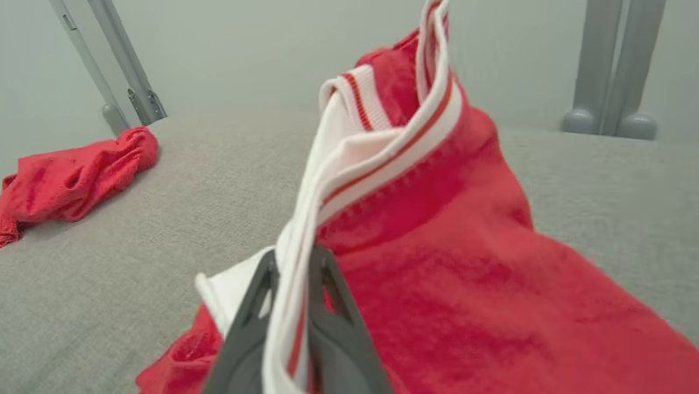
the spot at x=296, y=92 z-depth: 87.3 centimeters
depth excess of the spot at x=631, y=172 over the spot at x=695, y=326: 10.4 centimeters
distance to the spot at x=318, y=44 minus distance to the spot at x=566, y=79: 15.6 centimeters
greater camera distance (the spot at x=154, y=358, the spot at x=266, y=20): The spot at x=266, y=20
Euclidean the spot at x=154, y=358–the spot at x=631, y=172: 33.2 centimeters
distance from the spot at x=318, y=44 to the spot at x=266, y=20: 11.6 centimeters
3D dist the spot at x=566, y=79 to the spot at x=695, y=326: 47.7 centimeters
